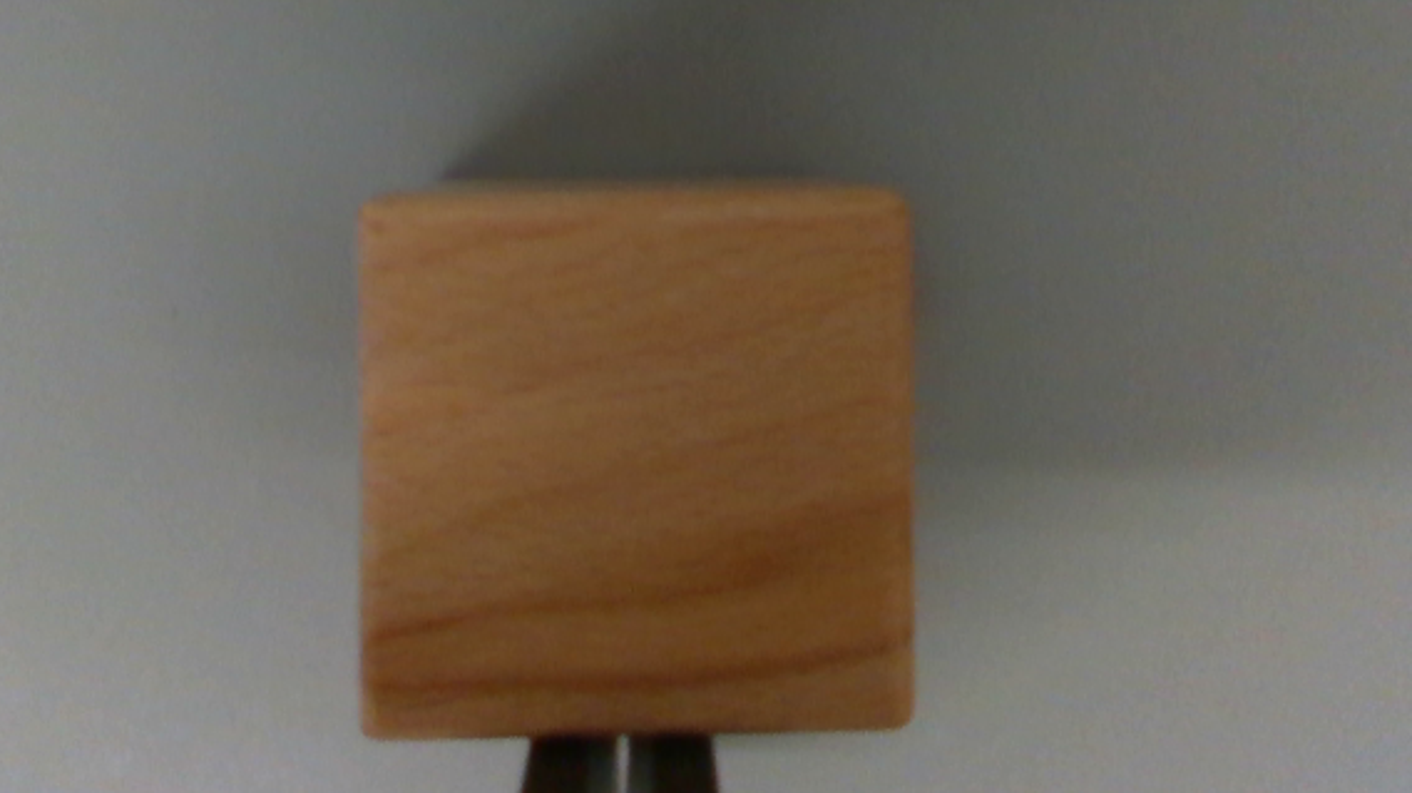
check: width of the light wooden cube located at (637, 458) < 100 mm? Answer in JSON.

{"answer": true}

